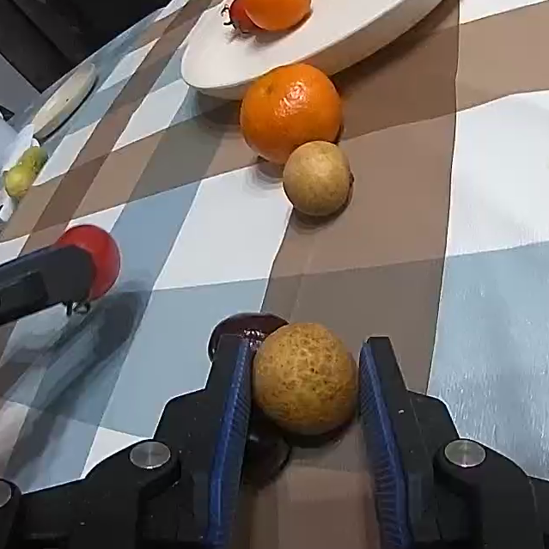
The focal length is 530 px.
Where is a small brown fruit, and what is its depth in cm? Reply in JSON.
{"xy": [319, 177], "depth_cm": 17.5}
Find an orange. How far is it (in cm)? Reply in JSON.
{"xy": [289, 106], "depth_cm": 19.6}
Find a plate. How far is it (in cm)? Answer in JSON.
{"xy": [371, 21], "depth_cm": 20.6}
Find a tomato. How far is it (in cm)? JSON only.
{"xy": [89, 239], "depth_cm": 18.3}
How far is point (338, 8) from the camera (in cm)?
29.2
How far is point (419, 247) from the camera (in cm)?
15.7
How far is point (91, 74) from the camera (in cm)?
92.0
